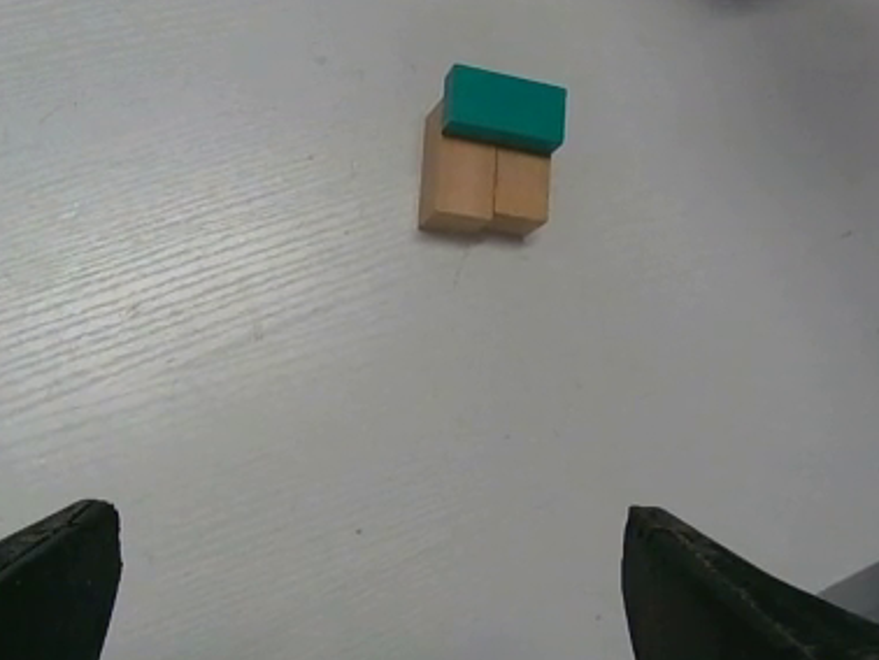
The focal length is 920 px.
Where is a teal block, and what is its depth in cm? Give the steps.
Position in the image: (501, 110)
Edge pixels: (445, 98), (563, 122)
Size in the image = sqrt((563 - 445)^2 + (122 - 98)^2) = 120 px
Physical size: about 5.1 cm
Depth = focal length * physical size / size in the image = 920 * 5.1 / 120 = 39.1 cm
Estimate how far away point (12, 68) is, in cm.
35.4
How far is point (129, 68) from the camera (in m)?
0.37
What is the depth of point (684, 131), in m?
0.44
